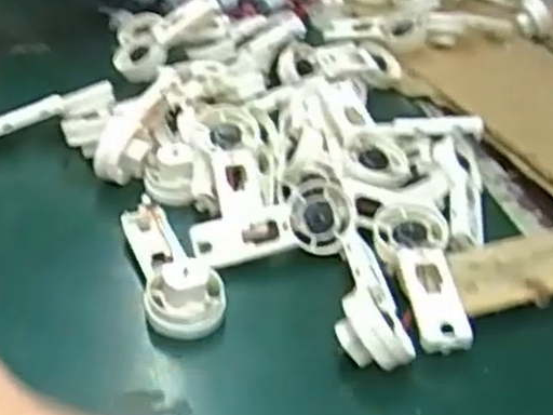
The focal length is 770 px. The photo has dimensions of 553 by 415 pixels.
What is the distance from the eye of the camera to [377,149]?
1.542 feet

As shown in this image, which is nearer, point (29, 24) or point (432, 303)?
point (432, 303)

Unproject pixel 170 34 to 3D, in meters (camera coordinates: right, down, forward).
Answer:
(-0.083, -0.136, 0.606)

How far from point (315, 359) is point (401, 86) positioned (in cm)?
29.3

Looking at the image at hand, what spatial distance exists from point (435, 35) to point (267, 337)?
36.6 cm

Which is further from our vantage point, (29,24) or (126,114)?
(29,24)

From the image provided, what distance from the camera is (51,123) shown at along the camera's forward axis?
1.673 ft

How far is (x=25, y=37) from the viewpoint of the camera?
721 millimetres

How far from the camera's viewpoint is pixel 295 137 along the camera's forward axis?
49.4cm

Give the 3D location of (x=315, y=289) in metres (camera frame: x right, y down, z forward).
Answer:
(0.021, 0.044, 0.419)

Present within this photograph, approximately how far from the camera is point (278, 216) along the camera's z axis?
0.424m

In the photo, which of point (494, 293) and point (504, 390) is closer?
point (504, 390)

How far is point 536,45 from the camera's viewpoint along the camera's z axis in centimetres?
69.6

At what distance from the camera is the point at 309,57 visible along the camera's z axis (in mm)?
577

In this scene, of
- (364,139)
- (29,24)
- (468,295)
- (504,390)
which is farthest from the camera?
(29,24)

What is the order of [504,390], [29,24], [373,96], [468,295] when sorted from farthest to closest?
[29,24]
[373,96]
[468,295]
[504,390]

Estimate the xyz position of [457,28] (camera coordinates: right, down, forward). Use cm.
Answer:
(15.5, -15.3, 66.3)

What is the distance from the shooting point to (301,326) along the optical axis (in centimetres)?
39.5

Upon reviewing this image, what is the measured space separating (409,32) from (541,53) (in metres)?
0.136

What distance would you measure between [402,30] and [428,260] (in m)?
0.302

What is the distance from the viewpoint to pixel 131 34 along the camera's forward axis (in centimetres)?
63.5

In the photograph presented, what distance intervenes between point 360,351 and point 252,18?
0.378 m

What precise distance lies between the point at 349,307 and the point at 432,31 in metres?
0.366
